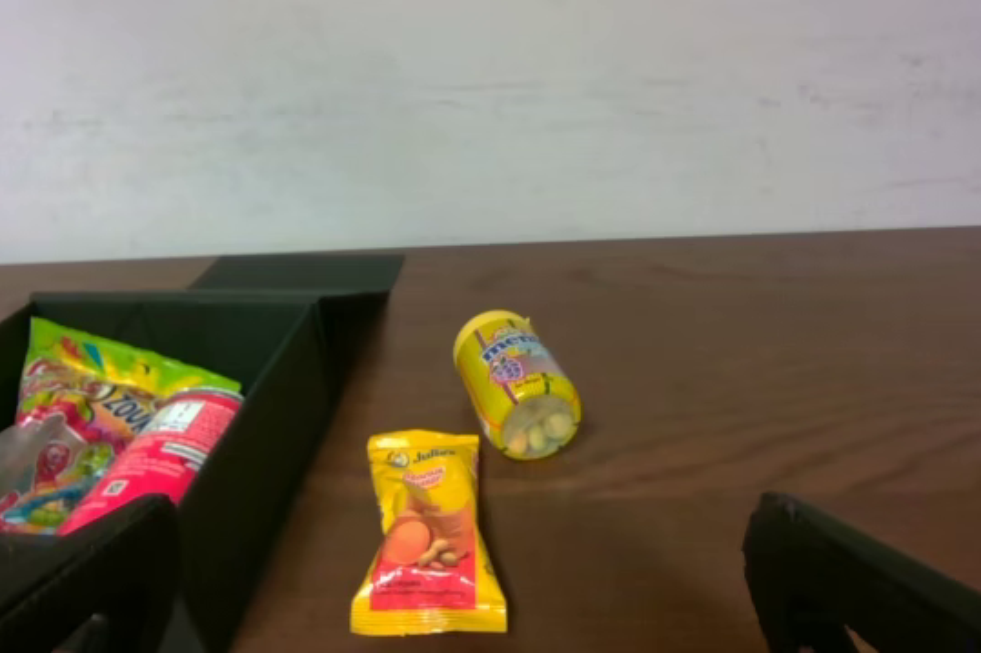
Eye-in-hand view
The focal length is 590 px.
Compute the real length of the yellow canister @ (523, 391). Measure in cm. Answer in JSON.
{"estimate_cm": 9.3}

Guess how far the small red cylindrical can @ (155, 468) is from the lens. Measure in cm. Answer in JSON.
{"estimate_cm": 25.5}

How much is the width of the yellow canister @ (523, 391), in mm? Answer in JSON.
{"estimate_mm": 53}

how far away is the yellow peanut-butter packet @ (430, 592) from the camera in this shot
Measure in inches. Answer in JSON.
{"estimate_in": 9.8}

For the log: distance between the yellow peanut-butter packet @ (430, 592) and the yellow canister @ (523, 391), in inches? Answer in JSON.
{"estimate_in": 4.3}

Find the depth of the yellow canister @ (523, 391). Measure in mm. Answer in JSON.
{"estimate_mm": 312}

